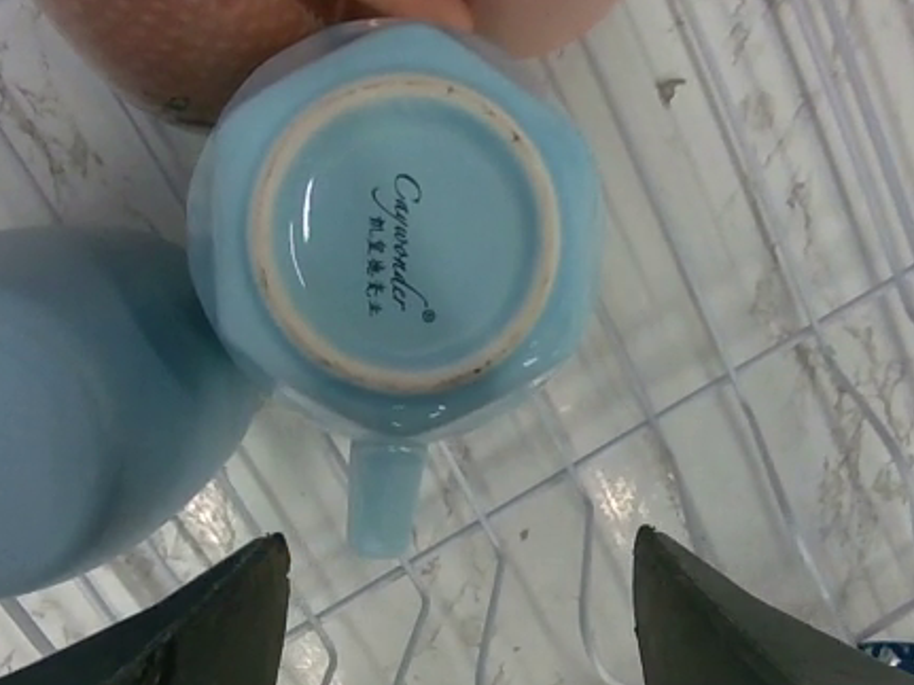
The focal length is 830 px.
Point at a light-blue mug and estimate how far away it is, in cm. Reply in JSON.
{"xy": [403, 236], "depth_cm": 12.7}
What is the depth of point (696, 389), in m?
0.28
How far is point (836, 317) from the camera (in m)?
0.29
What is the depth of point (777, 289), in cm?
28.0
